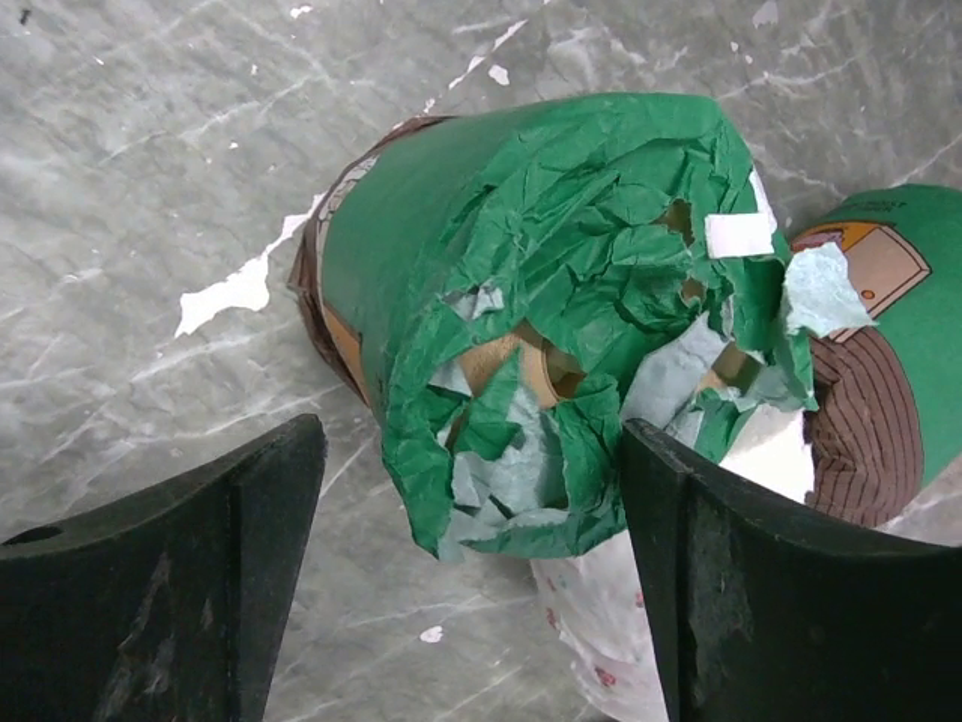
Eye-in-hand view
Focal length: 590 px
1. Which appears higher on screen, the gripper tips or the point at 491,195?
the point at 491,195
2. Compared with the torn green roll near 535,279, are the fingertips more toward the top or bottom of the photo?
bottom
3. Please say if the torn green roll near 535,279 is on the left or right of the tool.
right
